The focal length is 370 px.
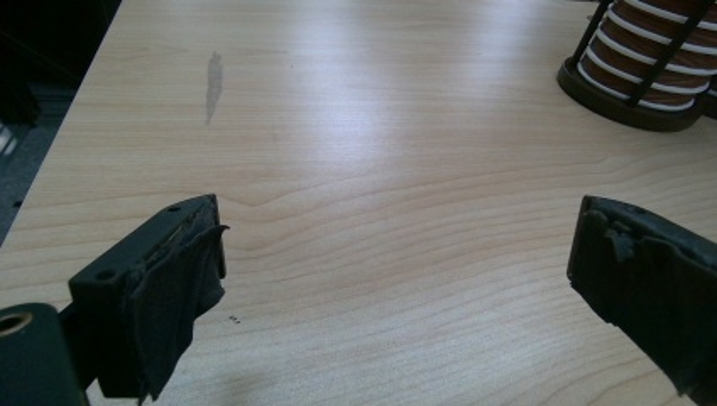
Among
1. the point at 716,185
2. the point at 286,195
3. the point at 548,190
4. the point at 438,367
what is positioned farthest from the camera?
the point at 716,185

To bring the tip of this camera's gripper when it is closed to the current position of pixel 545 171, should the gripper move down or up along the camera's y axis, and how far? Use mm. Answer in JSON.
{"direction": "up", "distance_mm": 21}

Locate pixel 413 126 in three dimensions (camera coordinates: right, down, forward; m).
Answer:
(0.035, -0.049, 0.234)

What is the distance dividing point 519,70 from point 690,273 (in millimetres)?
303

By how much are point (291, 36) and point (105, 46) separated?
13.6 centimetres

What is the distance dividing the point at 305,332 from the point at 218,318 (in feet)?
0.100

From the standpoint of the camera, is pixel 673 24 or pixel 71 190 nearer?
pixel 71 190

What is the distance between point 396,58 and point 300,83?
9.5 centimetres

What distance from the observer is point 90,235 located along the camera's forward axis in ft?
0.477

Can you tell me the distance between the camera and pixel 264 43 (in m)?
0.291

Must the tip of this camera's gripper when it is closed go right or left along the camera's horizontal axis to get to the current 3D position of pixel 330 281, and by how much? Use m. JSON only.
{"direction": "left", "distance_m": 0.021}

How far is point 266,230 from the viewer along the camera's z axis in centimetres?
15.9

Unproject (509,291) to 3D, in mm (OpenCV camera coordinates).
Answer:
(63, 37, 152)

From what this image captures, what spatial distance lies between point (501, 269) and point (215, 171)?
14.2cm

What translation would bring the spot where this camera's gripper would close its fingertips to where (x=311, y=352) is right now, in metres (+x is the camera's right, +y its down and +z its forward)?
(-0.026, 0.049, 0.013)

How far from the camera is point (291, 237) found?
0.519 feet

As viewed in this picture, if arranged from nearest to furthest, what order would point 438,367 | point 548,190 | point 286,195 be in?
point 438,367, point 286,195, point 548,190

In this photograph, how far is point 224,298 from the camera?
0.440 feet

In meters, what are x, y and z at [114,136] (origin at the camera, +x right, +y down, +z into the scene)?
(-0.127, -0.035, 0.190)

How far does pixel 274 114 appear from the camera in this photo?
0.223m

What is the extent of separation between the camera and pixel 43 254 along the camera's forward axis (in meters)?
0.137

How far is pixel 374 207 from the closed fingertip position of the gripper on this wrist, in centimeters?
6.6

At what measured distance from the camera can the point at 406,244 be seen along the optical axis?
164 mm

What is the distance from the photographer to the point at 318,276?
146mm

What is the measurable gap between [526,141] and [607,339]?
0.135 meters

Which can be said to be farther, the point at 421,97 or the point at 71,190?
the point at 421,97
